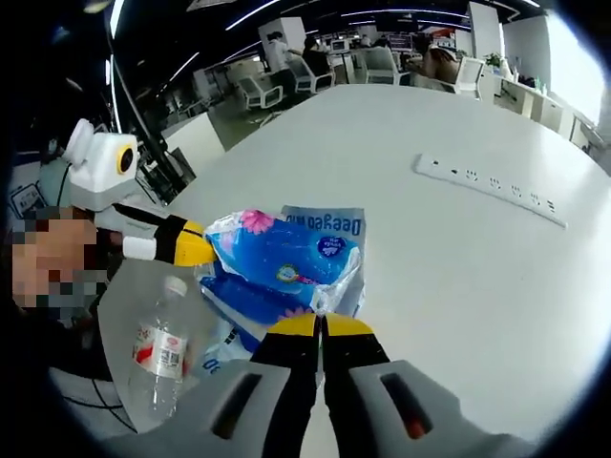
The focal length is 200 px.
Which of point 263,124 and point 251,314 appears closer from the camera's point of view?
point 251,314

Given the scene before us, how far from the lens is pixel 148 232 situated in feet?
0.404

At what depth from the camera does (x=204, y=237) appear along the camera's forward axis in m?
0.166

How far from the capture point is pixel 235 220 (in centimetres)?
19.0

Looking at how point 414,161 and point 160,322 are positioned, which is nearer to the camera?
point 160,322

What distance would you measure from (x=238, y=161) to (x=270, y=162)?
3.97 inches

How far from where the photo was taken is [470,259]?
0.158m

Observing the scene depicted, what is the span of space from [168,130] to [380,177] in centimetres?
263.7

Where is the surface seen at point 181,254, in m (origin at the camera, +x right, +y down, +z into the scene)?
(-0.112, 0.026, 0.140)

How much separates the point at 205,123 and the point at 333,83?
1824mm

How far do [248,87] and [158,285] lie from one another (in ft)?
9.966

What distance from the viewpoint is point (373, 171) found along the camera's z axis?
28.1cm

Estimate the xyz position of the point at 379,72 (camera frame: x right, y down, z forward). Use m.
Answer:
(0.743, -1.752, 1.793)

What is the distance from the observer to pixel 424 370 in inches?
4.29

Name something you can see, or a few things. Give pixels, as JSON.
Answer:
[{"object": "clear bottle", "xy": [160, 356]}]

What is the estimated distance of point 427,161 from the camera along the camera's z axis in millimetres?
268

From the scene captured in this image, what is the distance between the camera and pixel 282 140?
43.0 cm

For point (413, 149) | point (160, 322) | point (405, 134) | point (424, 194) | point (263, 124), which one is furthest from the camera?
point (263, 124)
